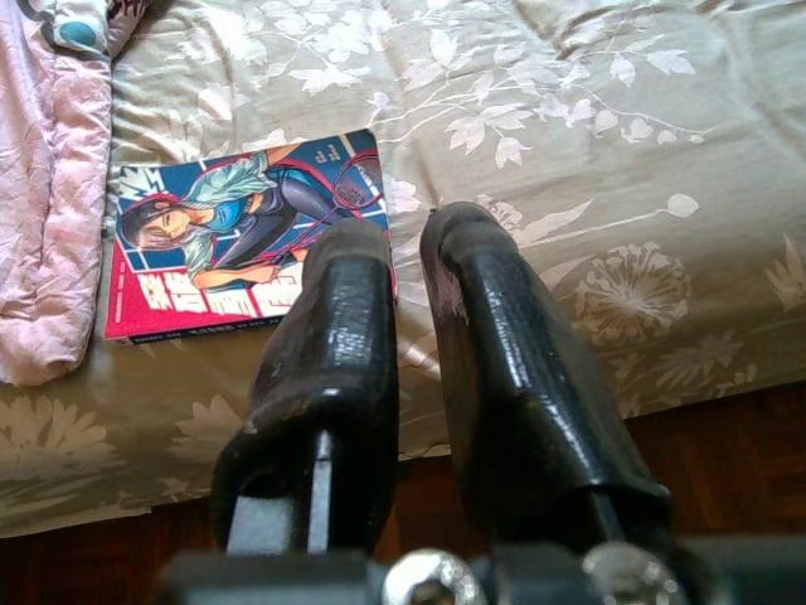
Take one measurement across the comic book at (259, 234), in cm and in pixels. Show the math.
Physical size ~ 20.1 cm
Edges: (112, 257), (386, 216)
Size in the image = sqrt((386 - 112)**2 + (257 - 216)**2) = 277 px
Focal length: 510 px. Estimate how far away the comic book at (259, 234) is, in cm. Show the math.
Depth = focal length * physical size / size in the image = 510 * 20.1 / 277 = 37.0 cm
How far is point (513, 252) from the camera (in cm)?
8.0
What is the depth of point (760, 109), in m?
0.406
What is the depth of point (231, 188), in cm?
39.1
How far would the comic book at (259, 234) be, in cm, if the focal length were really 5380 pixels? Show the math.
Depth = focal length * physical size / size in the image = 5380 * 20.1 / 277 = 390.4 cm
